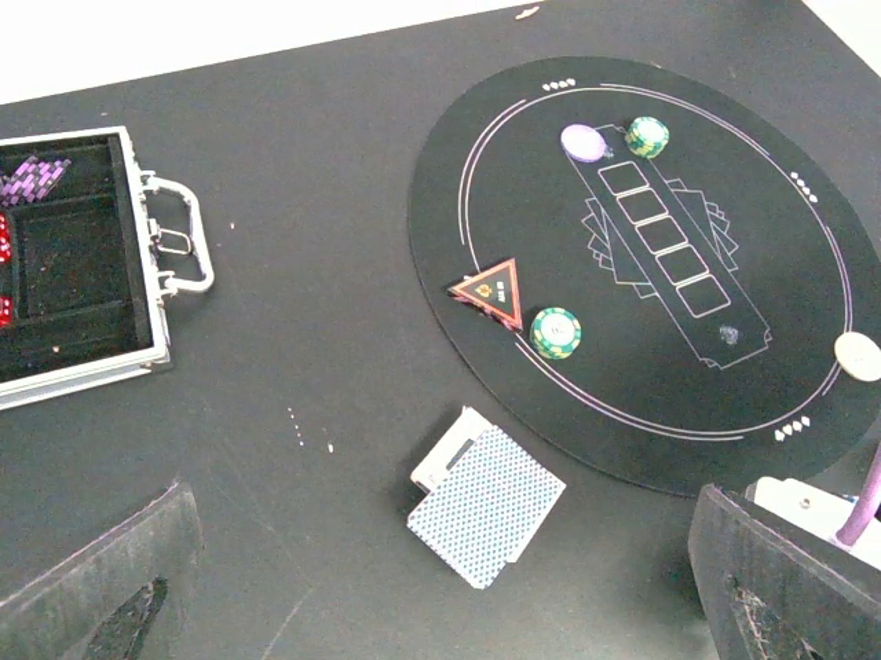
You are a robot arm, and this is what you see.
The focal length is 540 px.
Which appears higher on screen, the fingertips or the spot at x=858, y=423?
the spot at x=858, y=423
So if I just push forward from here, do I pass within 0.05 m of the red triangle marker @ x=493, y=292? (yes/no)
no
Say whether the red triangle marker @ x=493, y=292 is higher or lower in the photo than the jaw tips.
higher
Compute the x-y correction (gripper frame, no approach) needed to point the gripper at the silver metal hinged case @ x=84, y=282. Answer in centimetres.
left by 27.0; down by 6.6
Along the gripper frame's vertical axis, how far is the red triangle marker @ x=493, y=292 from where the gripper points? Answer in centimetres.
down by 9.1
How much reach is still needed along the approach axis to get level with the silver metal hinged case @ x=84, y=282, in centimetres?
29.8
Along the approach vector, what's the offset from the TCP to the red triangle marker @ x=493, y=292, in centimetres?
34.6
